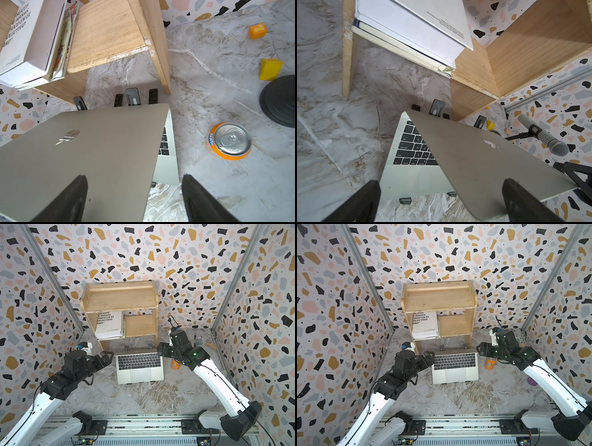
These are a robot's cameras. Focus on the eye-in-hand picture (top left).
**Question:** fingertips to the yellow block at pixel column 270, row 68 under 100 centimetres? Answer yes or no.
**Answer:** Yes

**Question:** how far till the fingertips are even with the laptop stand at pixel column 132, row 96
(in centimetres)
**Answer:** That'd be 19 centimetres.

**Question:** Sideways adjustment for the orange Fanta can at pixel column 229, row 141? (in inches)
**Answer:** From here, 6 inches right.

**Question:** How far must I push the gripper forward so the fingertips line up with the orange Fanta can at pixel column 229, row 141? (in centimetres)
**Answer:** About 11 centimetres.

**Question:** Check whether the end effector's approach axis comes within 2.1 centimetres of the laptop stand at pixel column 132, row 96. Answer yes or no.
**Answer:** Yes

